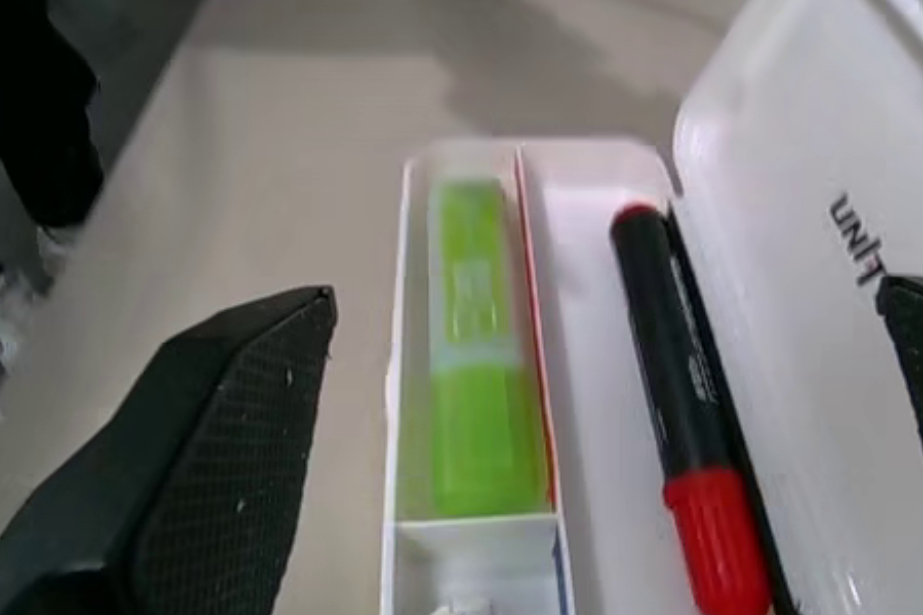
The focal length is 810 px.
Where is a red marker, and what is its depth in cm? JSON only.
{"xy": [706, 501], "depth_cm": 18.0}
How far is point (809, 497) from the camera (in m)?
0.178
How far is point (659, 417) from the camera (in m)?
0.197
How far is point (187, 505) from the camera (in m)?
0.062
